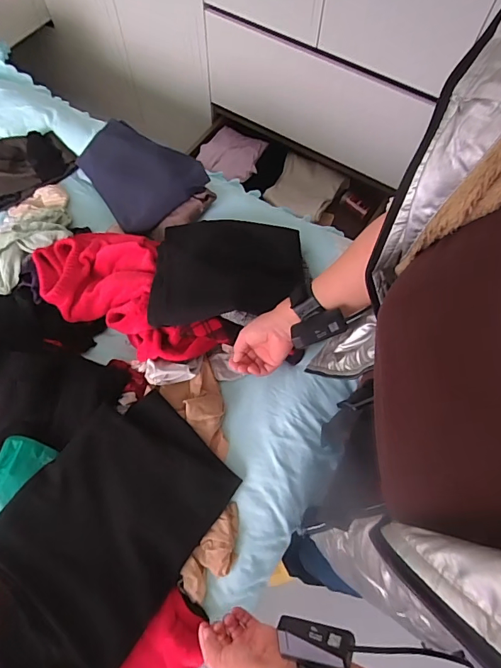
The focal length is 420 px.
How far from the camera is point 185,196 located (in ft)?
3.162

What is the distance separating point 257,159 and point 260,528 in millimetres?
1354

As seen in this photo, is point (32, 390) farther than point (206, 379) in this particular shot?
No

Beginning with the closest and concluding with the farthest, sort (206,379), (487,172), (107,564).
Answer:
(487,172)
(107,564)
(206,379)

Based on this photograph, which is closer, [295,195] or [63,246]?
[63,246]

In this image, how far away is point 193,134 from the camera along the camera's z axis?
1.812 m

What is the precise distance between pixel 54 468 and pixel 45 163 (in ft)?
2.626

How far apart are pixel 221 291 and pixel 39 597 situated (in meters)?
0.585

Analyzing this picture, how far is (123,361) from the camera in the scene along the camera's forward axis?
83.5cm

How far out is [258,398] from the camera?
831mm

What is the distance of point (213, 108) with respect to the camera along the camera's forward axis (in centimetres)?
167.8

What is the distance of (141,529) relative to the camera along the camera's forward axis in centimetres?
67.9

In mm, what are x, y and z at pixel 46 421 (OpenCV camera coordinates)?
(-361, 155, 743)

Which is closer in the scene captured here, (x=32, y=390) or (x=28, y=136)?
(x=32, y=390)

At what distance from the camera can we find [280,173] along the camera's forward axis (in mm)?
1677

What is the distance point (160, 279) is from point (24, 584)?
20.60 inches

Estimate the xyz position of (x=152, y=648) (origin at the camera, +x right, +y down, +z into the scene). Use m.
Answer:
(-0.146, 0.469, 0.625)

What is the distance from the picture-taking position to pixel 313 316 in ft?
1.846

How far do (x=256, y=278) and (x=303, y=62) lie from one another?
0.986m

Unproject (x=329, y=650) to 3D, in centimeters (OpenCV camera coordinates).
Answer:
(7.3, 29.2, 38.5)

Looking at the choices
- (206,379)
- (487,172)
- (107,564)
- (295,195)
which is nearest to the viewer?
(487,172)

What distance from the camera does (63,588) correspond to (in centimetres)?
60.8

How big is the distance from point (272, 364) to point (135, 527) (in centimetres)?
34.5
